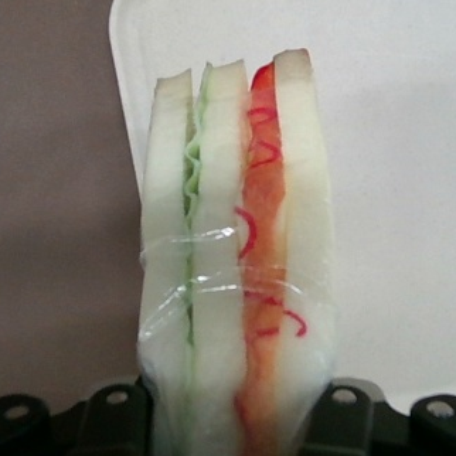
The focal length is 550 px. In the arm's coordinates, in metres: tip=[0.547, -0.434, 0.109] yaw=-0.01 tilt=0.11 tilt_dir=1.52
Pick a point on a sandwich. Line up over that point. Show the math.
Sandwich: at (241, 257)
Spot straight below the gripper: (245, 353)
Offset right in the picture ≈ 0.003 m
Offset up in the picture ≈ 0.038 m
Picture right, in the arm's axes = (cos(yaw), sin(yaw)) = (cos(-0.01), sin(-0.01)) = (1.000, -0.010)
Picture up, in the arm's axes = (-sin(yaw), cos(yaw)) = (0.010, 1.000)
Move = offset right * picture right + offset up * picture up = 0.003 * (1.000, -0.010) + 0.038 * (0.010, 1.000) = (0.003, 0.038) m
New position = tip + move = (0.547, -0.434) + (0.003, 0.038) = (0.550, -0.396) m
Length of the move = sqrt(0.003^2 + 0.038^2) = 0.038 m
Lined up before the move (within 0.02 m)? 0.038 >= 0.02, so no
